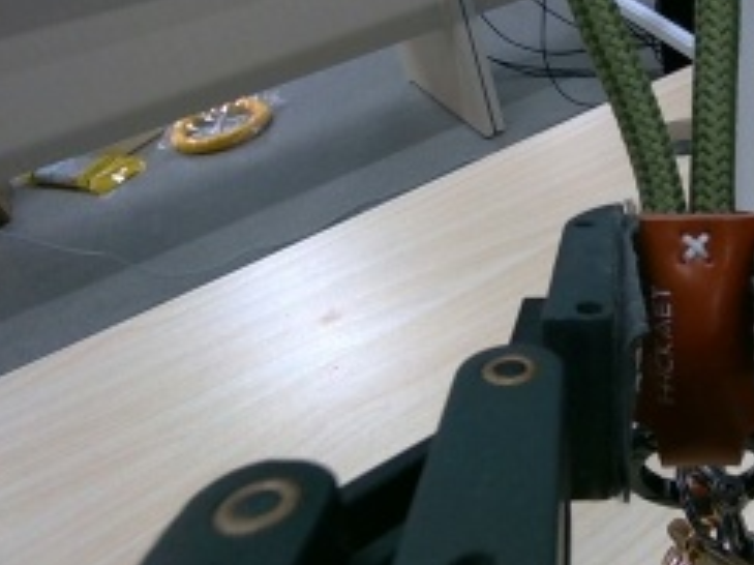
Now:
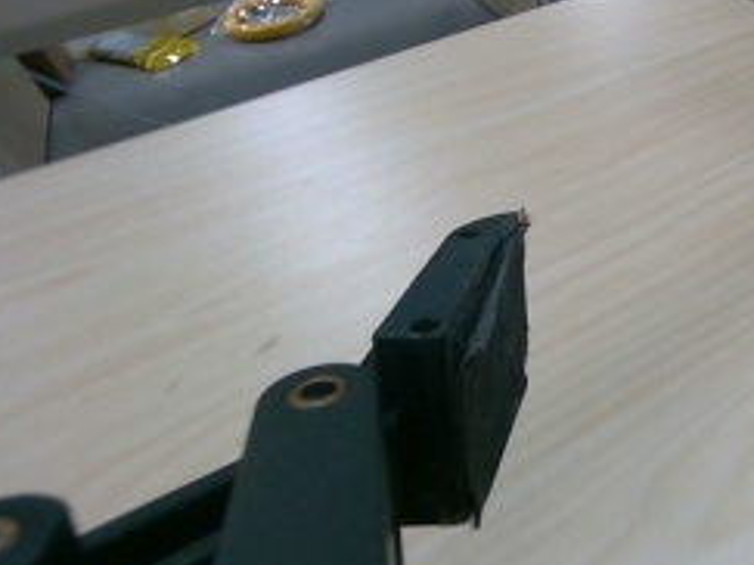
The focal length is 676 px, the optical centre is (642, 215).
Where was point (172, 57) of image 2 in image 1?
[117, 177]
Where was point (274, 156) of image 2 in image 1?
[159, 386]
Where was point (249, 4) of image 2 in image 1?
[196, 117]
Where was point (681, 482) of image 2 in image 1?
out of view
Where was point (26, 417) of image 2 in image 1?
out of view
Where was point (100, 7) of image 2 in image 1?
[33, 145]
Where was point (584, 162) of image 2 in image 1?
hidden
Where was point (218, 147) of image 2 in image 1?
[101, 377]
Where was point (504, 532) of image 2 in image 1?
out of view
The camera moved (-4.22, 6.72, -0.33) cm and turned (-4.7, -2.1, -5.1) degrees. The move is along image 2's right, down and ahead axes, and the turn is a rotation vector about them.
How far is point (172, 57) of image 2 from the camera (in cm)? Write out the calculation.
In image 1: (117, 177)
Lens distortion: small
Corrected for the turn = (117, 177) rotated by (4.7, 2.1, 5.1) degrees = (158, 78)
Shift in y = 78 - 57 = 21 px
Pixels from centre = 78 - 215 = -137 px
Depth = (focal length × move down - pixels from centre × move ahead) / shift = (676 × 6.72 - (-137) × (-0.33)) / 21 = (4542.72 - 45.21) / 21 = 4497.51 / 21 = 214.2 cm
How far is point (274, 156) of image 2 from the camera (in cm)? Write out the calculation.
In image 1: (159, 386)
Lens distortion: small
Corrected for the turn = (159, 386) rotated by (4.7, 2.1, 5.1) degrees = (192, 284)
Shift in y = 284 - 156 = 128 px
Pixels from centre = 284 - 215 = 69 px
Depth = (focal length × move down - pixels from centre × move ahead) / shift = (676 × 6.72 - 69 × (-0.33)) / 128 = (4542.72 - (-22.77)) / 128 = 4565.49 / 128 = 35.7 cm
